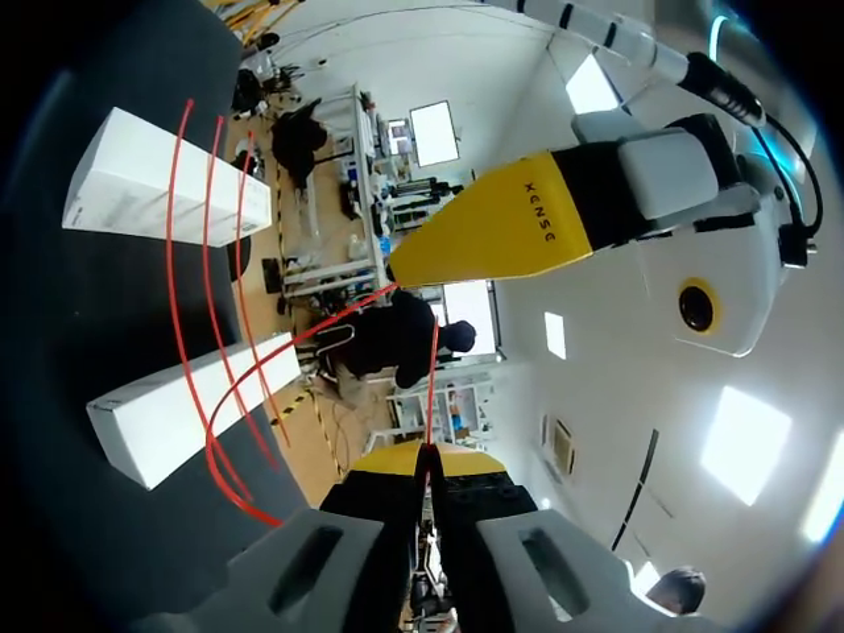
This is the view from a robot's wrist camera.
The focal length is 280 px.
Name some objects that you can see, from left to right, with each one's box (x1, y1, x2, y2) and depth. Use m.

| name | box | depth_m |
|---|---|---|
| white shelf | [388, 372, 492, 443] | 4.625 |
| computer monitor | [410, 100, 459, 167] | 1.956 |

